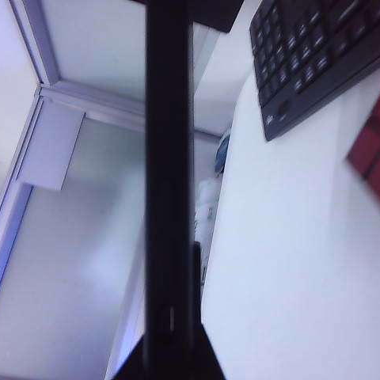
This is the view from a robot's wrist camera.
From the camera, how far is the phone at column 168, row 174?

approx. 0.078 meters

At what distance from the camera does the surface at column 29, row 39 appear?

approx. 0.616 meters

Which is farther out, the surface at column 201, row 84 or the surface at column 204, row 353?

the surface at column 201, row 84

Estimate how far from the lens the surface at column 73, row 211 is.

approx. 0.752 meters

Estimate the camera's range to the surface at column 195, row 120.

approx. 0.779 meters

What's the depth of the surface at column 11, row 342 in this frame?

approx. 0.681 meters

